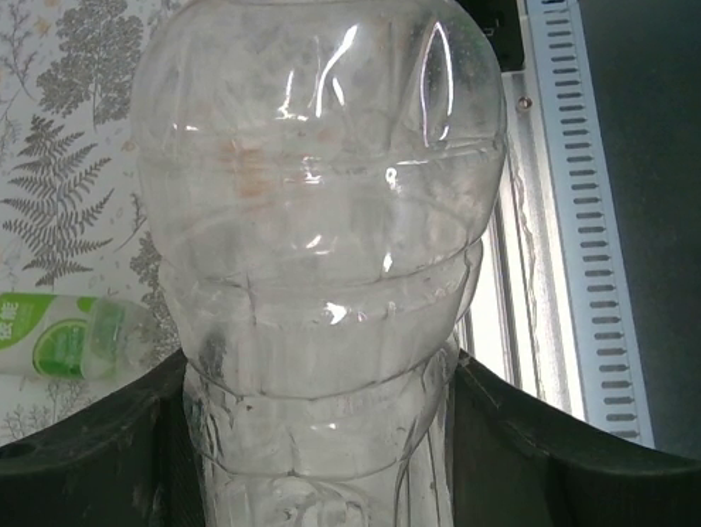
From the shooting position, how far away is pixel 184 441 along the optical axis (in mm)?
104

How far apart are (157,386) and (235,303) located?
39 millimetres

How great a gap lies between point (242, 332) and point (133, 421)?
0.026m

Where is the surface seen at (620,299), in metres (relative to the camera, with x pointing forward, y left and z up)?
(0.395, -0.189, -0.025)

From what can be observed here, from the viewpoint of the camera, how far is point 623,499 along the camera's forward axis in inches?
1.87

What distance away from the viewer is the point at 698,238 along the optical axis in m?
0.402

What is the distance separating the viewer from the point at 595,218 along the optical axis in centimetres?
41.2

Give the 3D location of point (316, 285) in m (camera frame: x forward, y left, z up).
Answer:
(0.075, 0.005, -0.003)

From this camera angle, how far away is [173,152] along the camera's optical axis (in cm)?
7.8

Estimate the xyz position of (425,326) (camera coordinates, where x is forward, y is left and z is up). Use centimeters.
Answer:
(8.5, -1.1, -1.0)

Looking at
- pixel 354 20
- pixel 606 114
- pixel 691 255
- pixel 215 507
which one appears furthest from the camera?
pixel 606 114

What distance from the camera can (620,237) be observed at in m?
0.407

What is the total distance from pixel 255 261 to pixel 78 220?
0.425 meters

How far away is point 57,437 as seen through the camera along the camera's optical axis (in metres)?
0.080

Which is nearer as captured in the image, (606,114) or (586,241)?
(586,241)

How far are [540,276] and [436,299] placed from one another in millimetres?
342

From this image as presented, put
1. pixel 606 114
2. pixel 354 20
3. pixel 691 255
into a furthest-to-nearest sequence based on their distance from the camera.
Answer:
1. pixel 606 114
2. pixel 691 255
3. pixel 354 20

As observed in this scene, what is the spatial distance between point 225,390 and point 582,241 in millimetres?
375

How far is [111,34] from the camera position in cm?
49.1

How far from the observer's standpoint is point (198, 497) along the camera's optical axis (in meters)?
0.111

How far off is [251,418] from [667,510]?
0.185 feet

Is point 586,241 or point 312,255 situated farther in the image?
point 586,241

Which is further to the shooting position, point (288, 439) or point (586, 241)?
point (586, 241)
